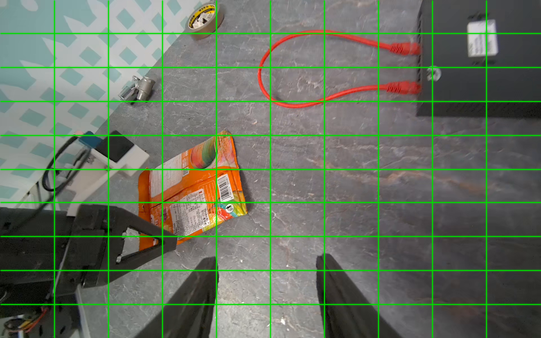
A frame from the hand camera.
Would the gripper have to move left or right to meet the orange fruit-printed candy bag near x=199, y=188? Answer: The answer is left.
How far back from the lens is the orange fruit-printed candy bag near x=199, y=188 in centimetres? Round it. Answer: 28 cm.
